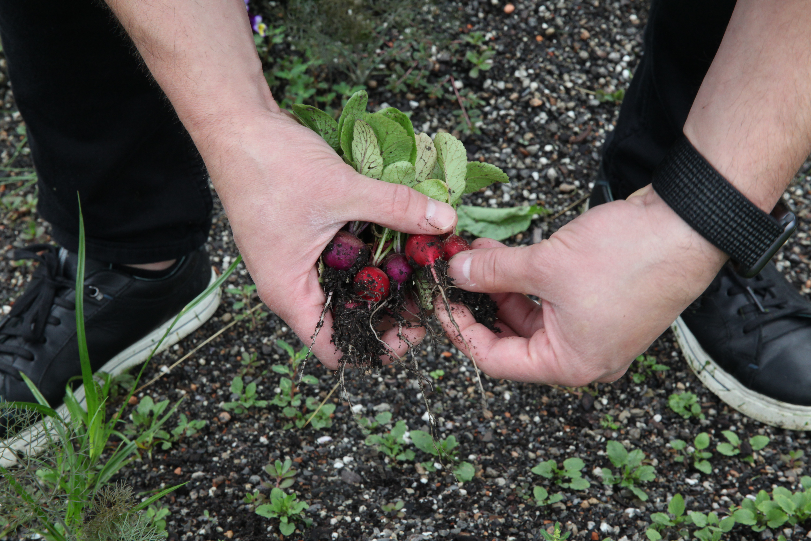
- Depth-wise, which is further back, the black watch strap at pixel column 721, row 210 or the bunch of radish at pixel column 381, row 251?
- The bunch of radish.
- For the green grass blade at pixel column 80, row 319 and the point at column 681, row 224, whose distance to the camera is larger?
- The green grass blade at pixel column 80, row 319.
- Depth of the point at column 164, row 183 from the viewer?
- 56.3 centimetres.
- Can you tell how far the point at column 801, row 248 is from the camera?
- 68.9 centimetres.
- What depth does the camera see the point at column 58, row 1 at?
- 46.7 centimetres.
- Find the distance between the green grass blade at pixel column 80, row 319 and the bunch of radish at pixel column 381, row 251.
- 20.5 centimetres.
